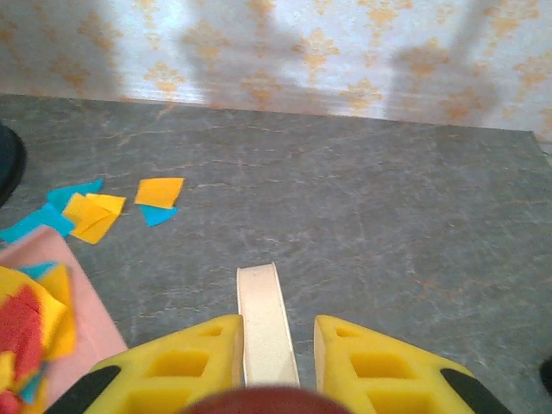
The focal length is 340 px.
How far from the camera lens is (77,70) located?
1.605 feet

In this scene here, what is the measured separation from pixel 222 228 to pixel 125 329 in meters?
0.141

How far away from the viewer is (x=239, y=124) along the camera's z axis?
0.489 m

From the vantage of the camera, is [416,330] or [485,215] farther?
[485,215]

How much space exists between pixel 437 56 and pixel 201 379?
47.7 cm

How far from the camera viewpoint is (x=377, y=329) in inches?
12.87

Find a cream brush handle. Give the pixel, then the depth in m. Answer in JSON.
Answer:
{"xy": [263, 310], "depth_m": 0.160}

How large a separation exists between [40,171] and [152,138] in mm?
145

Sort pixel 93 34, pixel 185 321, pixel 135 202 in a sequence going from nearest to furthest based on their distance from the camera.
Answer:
1. pixel 185 321
2. pixel 135 202
3. pixel 93 34

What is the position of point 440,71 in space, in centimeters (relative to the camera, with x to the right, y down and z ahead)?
(21.2, -17.5, 44.0)

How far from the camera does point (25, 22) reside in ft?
1.443

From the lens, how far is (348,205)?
41.2 centimetres

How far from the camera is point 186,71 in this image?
47.6cm

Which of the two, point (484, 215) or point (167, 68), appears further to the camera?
point (167, 68)

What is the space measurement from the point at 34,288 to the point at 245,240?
0.206 metres

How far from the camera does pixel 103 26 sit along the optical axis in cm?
43.3

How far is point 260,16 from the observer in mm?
405

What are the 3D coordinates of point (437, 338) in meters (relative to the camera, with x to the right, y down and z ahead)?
(0.153, 0.130, 0.323)
